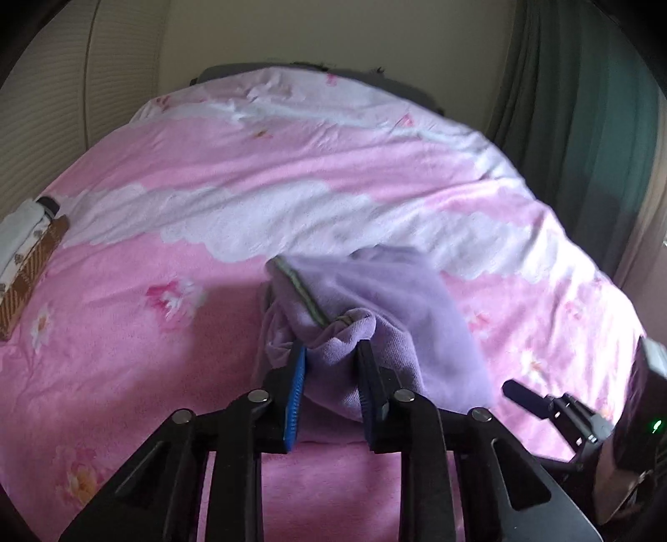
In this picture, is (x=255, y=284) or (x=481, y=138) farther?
(x=481, y=138)

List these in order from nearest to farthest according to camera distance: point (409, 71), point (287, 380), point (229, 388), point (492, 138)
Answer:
point (287, 380), point (229, 388), point (409, 71), point (492, 138)

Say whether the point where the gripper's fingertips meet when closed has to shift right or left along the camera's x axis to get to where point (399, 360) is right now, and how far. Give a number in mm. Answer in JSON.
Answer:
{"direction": "right", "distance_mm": 34}

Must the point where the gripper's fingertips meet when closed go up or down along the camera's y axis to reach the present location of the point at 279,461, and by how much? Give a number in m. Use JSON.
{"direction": "down", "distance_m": 0.085}

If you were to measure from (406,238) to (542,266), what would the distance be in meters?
0.28

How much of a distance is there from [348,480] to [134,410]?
0.17 meters

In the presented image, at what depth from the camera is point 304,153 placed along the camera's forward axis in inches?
16.56

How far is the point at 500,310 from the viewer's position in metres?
0.28

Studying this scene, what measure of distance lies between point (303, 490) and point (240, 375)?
0.322 ft

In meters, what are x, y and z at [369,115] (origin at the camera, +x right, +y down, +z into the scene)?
(0.100, -0.431, 0.550)

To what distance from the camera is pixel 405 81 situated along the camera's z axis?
150.5cm

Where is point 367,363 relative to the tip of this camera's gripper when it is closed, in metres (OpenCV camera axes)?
(0.015, -0.002, -0.029)

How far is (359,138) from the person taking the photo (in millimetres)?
460

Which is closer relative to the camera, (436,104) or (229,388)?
(229,388)

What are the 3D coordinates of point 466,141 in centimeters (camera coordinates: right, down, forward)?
(42.7, -44.7, 63.2)

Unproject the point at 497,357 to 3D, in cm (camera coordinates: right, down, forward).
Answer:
(19.1, 8.4, 24.0)

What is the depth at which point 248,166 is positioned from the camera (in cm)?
37.8

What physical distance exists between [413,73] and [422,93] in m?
0.22

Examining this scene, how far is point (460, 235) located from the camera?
34.9cm

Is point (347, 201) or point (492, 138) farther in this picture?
point (492, 138)

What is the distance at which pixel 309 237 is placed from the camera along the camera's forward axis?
306 millimetres

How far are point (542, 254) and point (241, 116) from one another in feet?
2.31

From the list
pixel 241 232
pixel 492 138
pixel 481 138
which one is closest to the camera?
pixel 241 232

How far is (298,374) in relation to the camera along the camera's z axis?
92mm

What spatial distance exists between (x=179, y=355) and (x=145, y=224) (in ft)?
0.69

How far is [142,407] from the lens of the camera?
140mm

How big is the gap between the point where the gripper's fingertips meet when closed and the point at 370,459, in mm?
97
